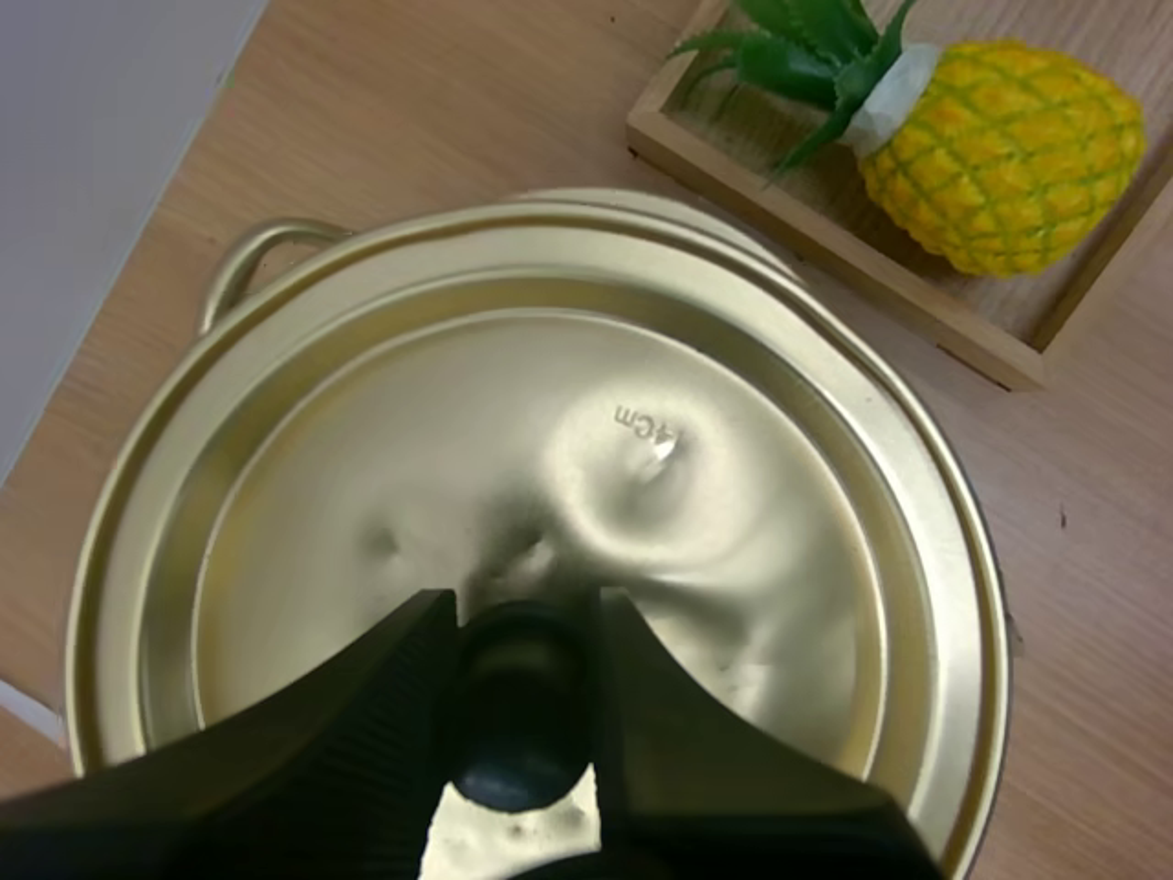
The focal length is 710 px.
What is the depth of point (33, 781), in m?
0.294
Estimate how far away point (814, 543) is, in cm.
13.6
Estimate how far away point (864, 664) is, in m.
0.136
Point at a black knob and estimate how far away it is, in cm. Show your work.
Location: (517, 736)
Endpoints: (510, 813), (522, 602)
Size in pixels = √((522 − 510)² + (813 − 602)²) = 211 px
Actual size ≈ 3.4 cm
Depth = focal length × actual size / size in pixels = 710 × 3.4 / 211 = 11.4 cm
